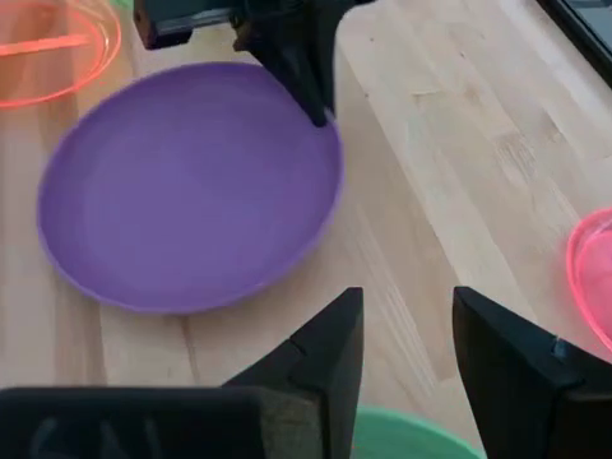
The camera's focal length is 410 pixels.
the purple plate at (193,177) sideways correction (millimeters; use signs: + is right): -134
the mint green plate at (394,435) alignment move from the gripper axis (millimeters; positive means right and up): (5, -116)
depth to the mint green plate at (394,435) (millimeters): 211
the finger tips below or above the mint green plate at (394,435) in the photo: above
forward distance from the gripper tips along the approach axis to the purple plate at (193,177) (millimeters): 193
